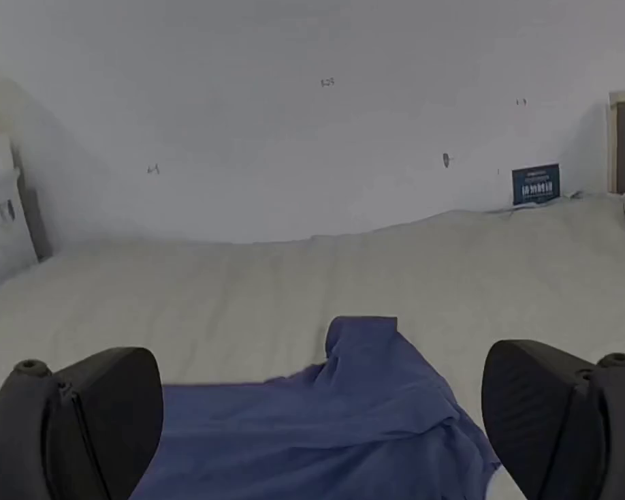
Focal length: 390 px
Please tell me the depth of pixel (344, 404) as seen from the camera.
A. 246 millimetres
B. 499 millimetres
B
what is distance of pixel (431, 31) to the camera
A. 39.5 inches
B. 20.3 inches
A
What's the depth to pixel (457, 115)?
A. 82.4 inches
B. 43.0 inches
B
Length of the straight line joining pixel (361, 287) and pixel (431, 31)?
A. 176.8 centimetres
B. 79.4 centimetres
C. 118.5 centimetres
B
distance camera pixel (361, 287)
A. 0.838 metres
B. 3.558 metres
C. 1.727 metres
A
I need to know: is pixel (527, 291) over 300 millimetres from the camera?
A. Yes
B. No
A
